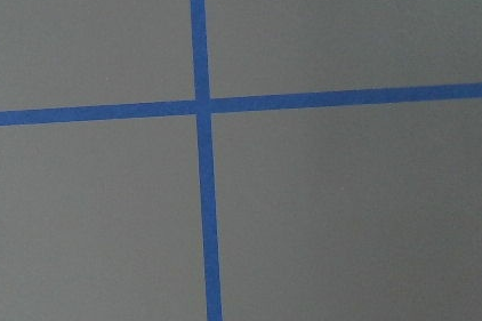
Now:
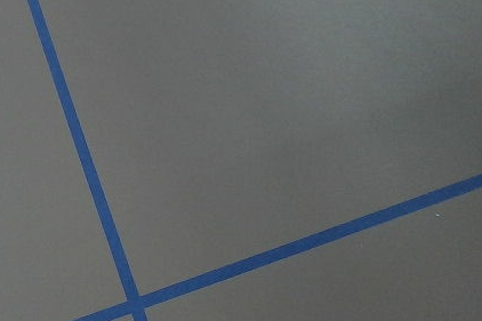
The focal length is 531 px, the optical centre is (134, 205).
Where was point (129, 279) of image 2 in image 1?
[203, 76]
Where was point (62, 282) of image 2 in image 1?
[127, 58]
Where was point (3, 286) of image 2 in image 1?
[60, 43]
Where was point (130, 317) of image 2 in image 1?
[193, 117]
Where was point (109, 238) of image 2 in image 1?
[193, 22]
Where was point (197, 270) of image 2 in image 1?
[281, 88]
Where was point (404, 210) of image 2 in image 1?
out of view
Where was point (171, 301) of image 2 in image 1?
[243, 113]
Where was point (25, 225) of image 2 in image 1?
out of view
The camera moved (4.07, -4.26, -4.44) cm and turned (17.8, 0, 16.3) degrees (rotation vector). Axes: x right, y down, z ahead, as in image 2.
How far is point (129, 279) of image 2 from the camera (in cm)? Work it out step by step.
Match in image 1: (203, 76)
Lens distortion: small
Corrected for the turn = (203, 76) rotated by (-17.8, 0, -16.3) degrees = (186, 228)
Shift in x = 186 - 129 = 57 px
Pixels from centre = 186 - 134 = 52 px
Depth = (focal length * move right - pixels from centre * move ahead) / shift = (531 * 4.07 - 52 * (-4.44)) / 57 = (2161.17 - (-230.88)) / 57 = 2392.05 / 57 = 42.0 cm
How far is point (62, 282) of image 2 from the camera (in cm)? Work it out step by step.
Match in image 1: (127, 58)
Lens distortion: small
Corrected for the turn = (127, 58) rotated by (-17.8, 0, -16.3) degrees = (111, 232)
Shift in y = 232 - 282 = -50 px
Pixels from centre = 232 - 205 = 27 px
Depth = (focal length * move down - pixels from centre * move ahead) / shift = (531 * (-4.26) - 27 * (-4.44)) / (-50) = (-2262.06 - (-119.88)) / (-50) = -2142.18 / (-50) = 42.8 cm
